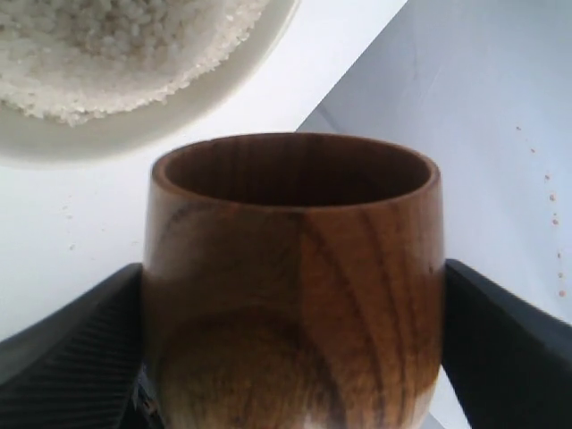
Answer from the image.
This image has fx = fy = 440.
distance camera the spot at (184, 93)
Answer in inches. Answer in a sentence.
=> In this image, the depth of the spot at (184, 93) is roughly 7.0 inches.
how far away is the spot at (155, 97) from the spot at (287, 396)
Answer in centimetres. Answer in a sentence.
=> The direct distance between the spot at (287, 396) and the spot at (155, 97) works out to 13.0 centimetres.
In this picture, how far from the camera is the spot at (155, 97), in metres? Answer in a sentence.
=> In this image, the depth of the spot at (155, 97) is roughly 0.173 metres.
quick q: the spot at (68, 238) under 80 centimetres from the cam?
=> Yes.
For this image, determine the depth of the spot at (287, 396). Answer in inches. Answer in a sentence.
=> The spot at (287, 396) sits 3.1 inches from the camera.
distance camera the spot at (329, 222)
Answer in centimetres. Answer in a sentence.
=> The camera is separated from the spot at (329, 222) by 7.7 centimetres.
